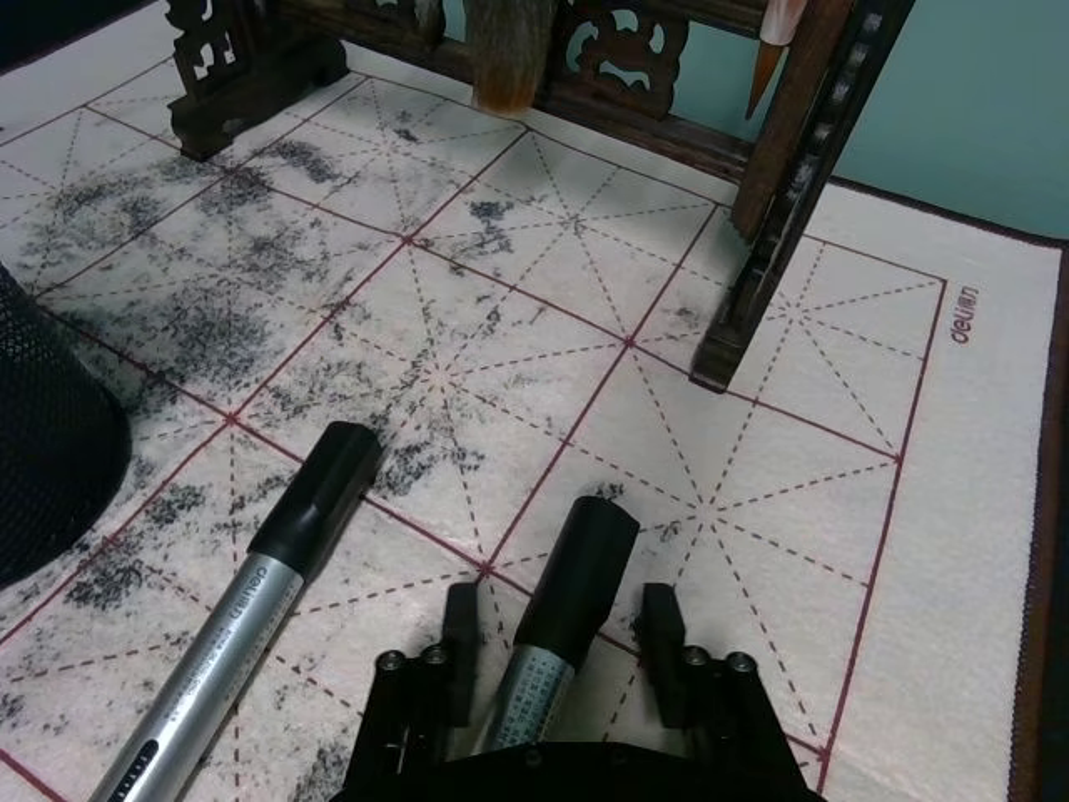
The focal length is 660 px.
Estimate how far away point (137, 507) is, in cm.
19.5
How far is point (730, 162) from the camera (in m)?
0.219
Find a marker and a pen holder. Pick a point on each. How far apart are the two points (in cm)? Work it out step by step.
Marker: at (291, 547), depth ≈ 17.5 cm
Pen holder: at (64, 435), depth ≈ 17.8 cm
Difference across the image ≈ 7.0 cm
Depth difference = 17.8 − 17.5 = 0.3 cm
Straight-line distance = √(difference across the image² + depth difference²) = √(7.0² + 0.3²) = 7.0 cm
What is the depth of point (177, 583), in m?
0.182
